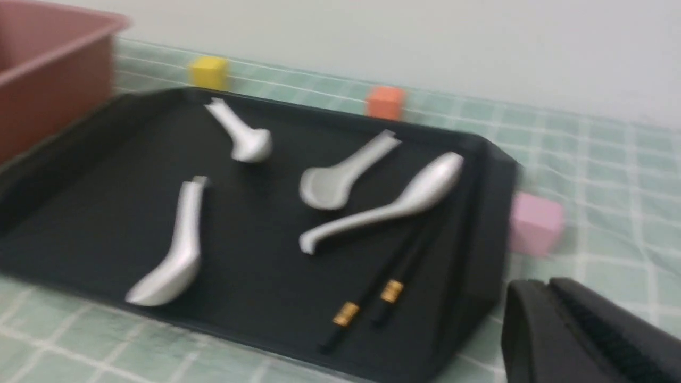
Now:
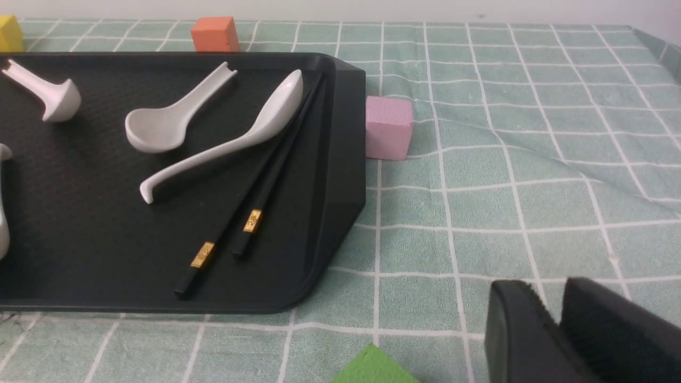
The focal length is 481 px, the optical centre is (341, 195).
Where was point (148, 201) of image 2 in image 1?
[308, 252]
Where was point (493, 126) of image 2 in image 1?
[644, 244]
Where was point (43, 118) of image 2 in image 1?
[235, 156]
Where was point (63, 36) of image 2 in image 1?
[257, 80]
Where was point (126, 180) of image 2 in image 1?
[292, 227]
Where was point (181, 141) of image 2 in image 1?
[342, 202]
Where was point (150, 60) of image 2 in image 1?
[324, 117]
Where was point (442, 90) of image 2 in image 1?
[595, 193]
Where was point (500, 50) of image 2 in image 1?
[666, 159]
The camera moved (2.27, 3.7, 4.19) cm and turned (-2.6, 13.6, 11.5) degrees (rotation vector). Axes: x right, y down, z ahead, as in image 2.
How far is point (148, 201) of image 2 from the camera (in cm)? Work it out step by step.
In image 1: (308, 252)
Lens distortion: small
Corrected for the turn = (308, 252) rotated by (2.6, -13.6, -11.5) degrees = (201, 249)
Shift in x = 201 - 148 = 53 px
Pixels from centre = 201 - 341 = -140 px
Depth = (focal length * move right - pixels from centre * move ahead) / shift = (481 * 2.27 - (-140) * 4.19) / 53 = (1091.87 - (-586.6)) / 53 = 1678.47 / 53 = 31.7 cm
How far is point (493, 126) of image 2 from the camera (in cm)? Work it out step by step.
In image 1: (644, 244)
Lens distortion: small
Corrected for the turn = (644, 244) rotated by (2.6, -13.6, -11.5) degrees = (504, 174)
Shift in y = 174 - 126 = 48 px
Pixels from centre = 174 - 195 = -21 px
Depth = (focal length * move down - pixels from centre * move ahead) / shift = (481 * 3.7 - (-21) * 4.19) / 48 = (1779.7 - (-87.99)) / 48 = 1867.69 / 48 = 38.9 cm
